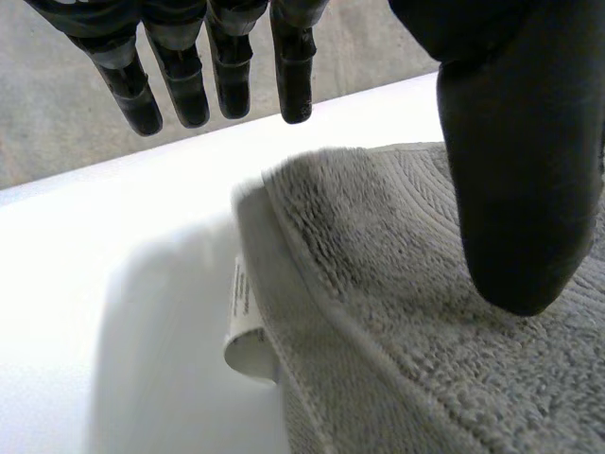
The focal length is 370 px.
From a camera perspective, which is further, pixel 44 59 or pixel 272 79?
pixel 272 79

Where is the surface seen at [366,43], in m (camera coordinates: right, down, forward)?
(0.099, -0.295, 0.584)

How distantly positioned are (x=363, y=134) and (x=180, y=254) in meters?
0.234

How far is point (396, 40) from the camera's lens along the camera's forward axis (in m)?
0.600

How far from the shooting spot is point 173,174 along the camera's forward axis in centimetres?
38.8

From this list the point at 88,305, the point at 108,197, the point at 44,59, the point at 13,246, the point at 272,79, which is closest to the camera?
the point at 88,305

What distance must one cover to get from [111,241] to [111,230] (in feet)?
0.071

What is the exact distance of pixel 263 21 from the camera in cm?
51.6

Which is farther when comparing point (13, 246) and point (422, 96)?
point (422, 96)

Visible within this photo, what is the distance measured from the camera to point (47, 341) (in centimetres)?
18.2

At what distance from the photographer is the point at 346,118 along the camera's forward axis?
46.1 cm

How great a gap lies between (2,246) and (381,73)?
0.559 meters

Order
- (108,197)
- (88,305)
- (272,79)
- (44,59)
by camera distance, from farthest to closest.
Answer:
(272,79) > (44,59) > (108,197) > (88,305)

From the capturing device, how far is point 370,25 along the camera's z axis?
22.64 inches

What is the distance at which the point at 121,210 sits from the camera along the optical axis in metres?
0.321

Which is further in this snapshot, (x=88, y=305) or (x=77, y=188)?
(x=77, y=188)

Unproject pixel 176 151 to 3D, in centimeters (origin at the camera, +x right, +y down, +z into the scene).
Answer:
(-16.4, -10.1, 47.7)

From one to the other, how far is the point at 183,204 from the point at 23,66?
1.071 ft

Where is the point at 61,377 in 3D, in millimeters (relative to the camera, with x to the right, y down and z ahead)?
(-107, 66, 163)

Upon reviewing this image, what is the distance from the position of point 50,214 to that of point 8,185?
20.2 centimetres

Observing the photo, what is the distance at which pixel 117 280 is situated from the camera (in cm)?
21.9

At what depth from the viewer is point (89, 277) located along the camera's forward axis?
227mm

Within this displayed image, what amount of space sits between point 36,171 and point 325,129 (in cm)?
38.5
